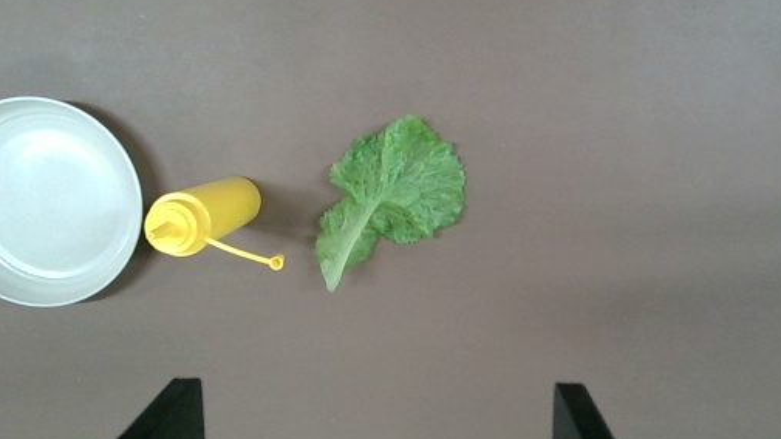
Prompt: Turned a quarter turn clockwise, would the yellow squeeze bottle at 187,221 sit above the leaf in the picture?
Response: yes

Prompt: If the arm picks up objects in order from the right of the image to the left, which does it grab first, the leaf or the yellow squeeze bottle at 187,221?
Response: the leaf

